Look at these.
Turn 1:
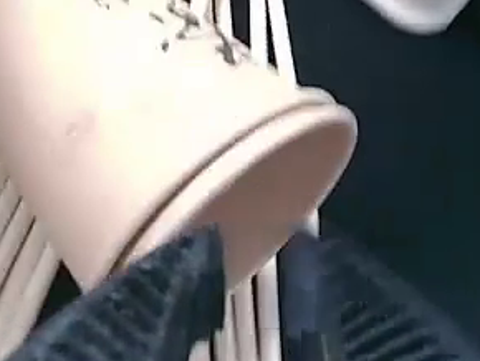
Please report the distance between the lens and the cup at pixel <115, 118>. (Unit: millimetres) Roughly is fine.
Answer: 148 millimetres
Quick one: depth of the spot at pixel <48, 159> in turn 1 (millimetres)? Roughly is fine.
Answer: 154 millimetres
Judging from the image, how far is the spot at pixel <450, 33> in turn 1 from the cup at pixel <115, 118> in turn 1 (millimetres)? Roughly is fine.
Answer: 163 millimetres
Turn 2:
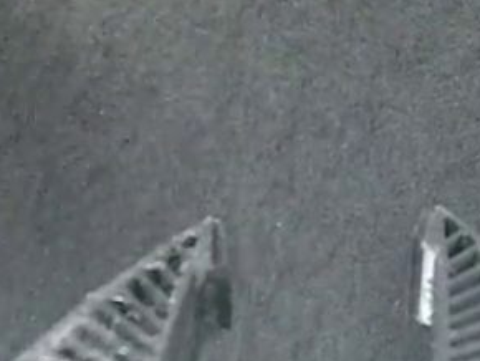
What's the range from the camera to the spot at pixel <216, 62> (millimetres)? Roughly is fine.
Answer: 241 millimetres
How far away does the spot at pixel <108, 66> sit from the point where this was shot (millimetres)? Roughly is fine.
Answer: 243 millimetres
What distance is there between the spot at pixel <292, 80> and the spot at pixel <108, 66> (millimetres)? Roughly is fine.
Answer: 60 millimetres
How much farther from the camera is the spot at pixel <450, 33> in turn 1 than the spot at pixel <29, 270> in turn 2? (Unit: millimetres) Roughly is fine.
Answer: 45 millimetres
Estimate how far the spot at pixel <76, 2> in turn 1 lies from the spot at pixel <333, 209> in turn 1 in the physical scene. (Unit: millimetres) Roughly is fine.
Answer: 108 millimetres
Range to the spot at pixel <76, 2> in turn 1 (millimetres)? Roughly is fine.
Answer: 162 millimetres
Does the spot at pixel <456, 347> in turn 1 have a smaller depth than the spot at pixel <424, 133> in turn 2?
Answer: yes
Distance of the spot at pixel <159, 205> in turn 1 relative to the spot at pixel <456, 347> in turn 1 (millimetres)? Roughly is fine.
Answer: 61 millimetres
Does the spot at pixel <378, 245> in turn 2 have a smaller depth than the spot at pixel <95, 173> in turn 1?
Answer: no
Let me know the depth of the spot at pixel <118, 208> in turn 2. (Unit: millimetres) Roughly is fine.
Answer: 228 millimetres
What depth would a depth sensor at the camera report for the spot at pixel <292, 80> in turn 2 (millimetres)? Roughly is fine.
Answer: 236 millimetres
